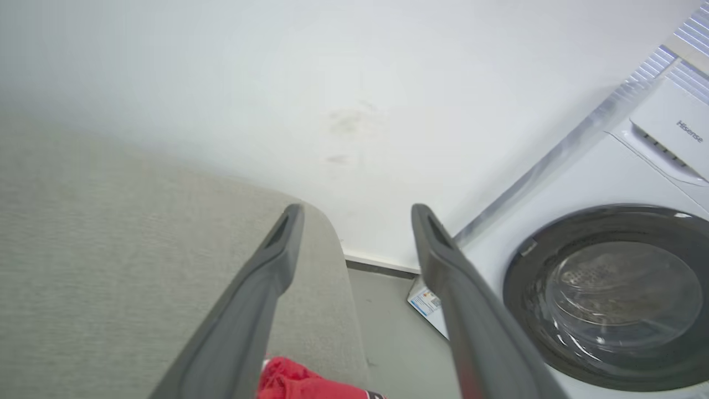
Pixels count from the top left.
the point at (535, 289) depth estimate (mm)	713
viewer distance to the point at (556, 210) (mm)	716
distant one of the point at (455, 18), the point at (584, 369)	point at (584, 369)
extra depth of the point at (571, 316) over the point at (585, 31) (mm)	119
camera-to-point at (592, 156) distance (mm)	642
